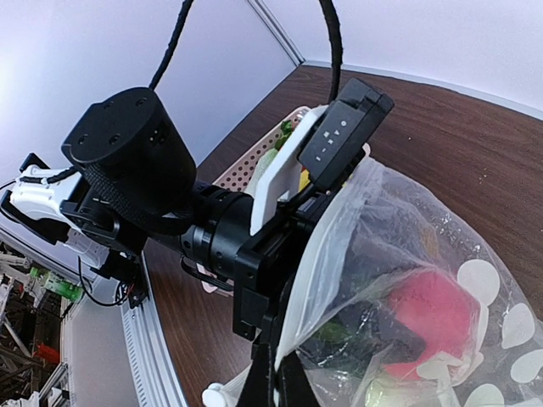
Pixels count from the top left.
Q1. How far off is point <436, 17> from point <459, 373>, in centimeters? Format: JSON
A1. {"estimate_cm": 48.3}

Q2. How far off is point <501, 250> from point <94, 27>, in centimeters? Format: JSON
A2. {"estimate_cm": 91.1}

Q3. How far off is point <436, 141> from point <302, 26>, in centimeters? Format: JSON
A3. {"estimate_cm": 50.0}

